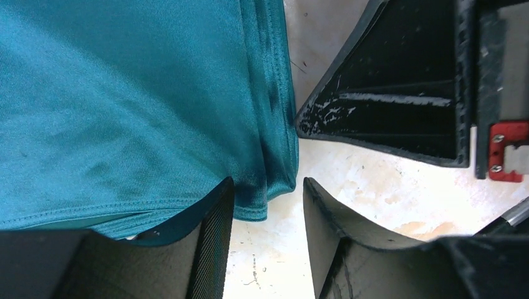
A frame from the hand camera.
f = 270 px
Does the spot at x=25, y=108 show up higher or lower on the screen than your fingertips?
higher
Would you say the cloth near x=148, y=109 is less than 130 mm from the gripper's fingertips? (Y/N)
Y
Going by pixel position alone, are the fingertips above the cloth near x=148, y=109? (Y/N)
N
